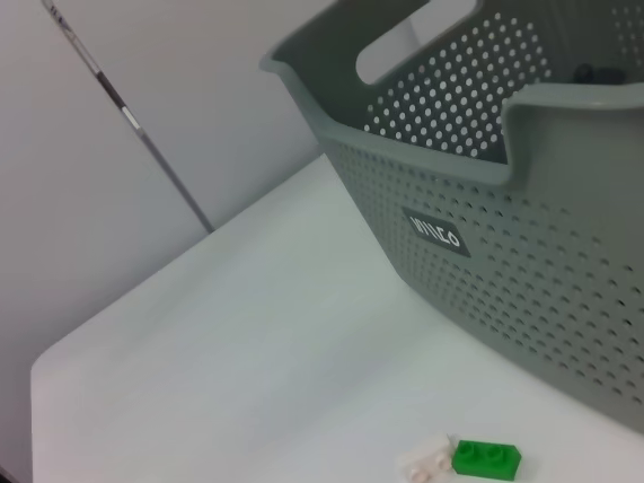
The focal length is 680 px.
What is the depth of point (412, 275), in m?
0.466
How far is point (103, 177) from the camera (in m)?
0.754
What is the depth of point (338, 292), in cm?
55.6
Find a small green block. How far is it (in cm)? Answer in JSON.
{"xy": [482, 459], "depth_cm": 34.9}
